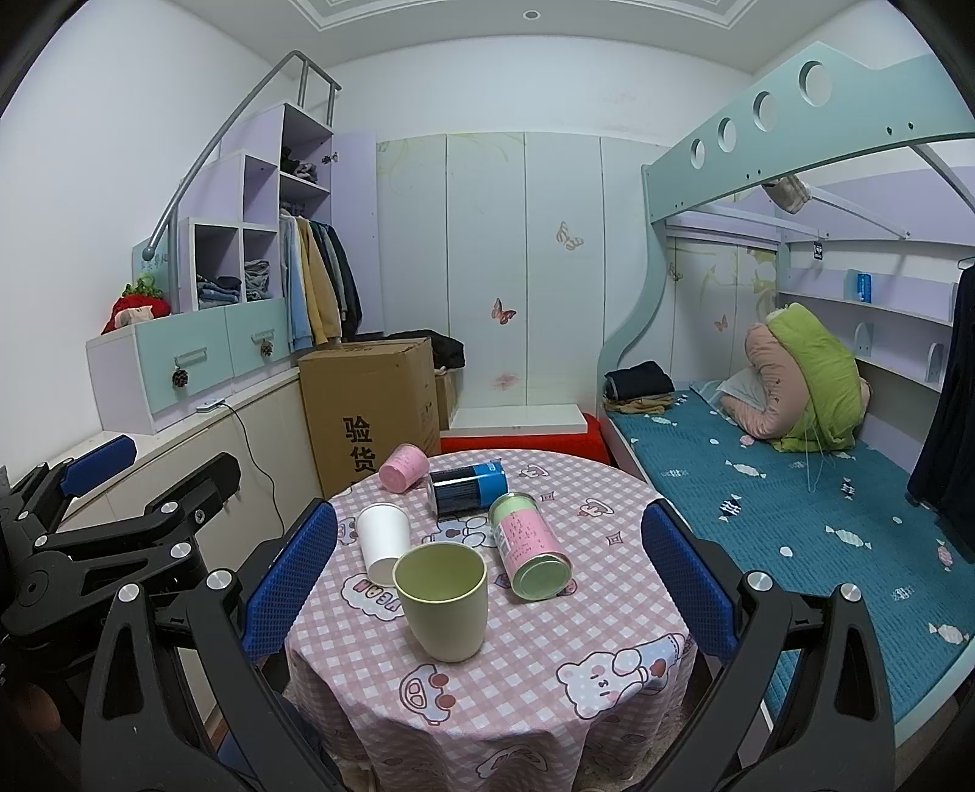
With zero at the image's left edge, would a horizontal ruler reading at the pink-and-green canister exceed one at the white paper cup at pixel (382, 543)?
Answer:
yes
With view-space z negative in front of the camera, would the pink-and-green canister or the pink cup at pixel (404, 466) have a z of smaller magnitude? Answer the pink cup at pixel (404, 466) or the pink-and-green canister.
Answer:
the pink-and-green canister
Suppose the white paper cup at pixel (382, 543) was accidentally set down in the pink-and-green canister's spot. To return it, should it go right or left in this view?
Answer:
left
